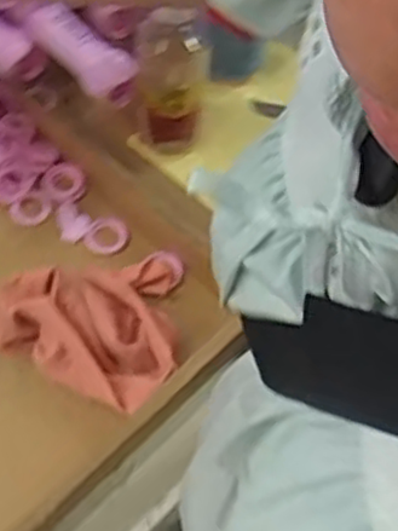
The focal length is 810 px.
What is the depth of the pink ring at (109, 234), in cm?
75.6
